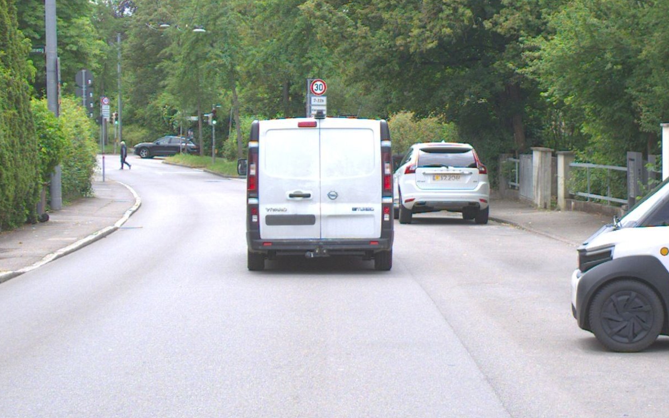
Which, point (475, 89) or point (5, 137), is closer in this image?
point (5, 137)

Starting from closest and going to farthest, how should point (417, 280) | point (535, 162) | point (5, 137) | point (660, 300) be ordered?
point (660, 300), point (417, 280), point (5, 137), point (535, 162)

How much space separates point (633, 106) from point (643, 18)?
82.1 inches

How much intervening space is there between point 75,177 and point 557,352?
34.0m

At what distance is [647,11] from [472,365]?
21933 millimetres

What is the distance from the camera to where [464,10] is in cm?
4816

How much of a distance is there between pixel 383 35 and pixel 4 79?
69.8ft

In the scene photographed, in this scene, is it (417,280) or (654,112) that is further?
(654,112)

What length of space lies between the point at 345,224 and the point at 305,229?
0.51 m

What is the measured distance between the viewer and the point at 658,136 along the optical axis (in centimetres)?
3733

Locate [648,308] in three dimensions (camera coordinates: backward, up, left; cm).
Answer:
(-1422, -74, -234)

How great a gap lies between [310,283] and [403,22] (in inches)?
1142

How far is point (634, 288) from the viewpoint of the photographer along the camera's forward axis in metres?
14.3

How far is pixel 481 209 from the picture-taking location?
39329 mm

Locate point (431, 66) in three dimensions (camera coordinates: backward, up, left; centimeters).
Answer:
(-5213, 386, -265)

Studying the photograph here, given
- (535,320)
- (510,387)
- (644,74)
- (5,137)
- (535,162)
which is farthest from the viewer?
(535,162)

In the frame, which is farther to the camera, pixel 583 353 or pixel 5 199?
pixel 5 199

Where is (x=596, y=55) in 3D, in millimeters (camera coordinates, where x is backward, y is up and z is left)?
(-35437, 2828, -4879)

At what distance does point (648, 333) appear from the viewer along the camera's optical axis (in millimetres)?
14208

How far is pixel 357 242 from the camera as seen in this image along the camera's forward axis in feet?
75.0

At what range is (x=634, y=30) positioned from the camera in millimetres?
34483

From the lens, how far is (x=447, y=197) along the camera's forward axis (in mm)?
38623

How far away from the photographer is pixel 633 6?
36.1 m
